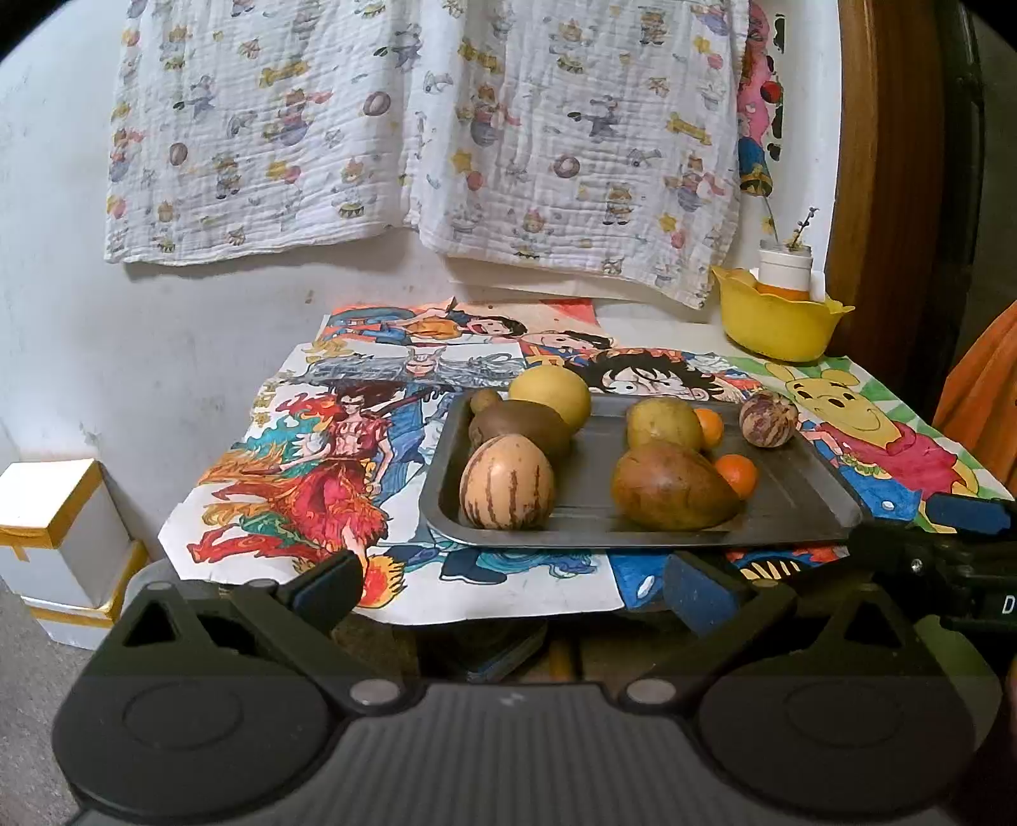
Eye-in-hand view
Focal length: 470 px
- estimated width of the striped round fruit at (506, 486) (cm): 4.9
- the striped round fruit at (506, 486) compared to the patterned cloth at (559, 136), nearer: striped round fruit
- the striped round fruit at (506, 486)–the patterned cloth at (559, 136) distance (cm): 51.8
